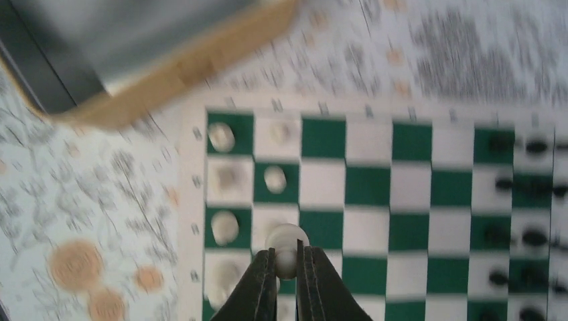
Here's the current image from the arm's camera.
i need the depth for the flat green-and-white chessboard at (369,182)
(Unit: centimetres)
23.6
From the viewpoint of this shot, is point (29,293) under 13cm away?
No.
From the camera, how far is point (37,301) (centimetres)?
21.8
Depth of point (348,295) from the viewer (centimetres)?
6.3
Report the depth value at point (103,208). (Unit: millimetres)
221
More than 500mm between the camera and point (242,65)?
No.
